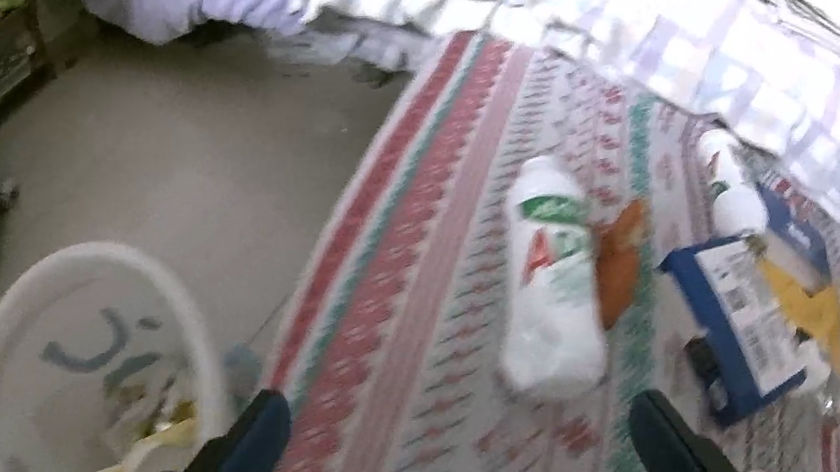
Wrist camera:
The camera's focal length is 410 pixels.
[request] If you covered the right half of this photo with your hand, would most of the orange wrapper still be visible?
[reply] no
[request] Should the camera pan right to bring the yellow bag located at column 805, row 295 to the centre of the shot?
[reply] yes
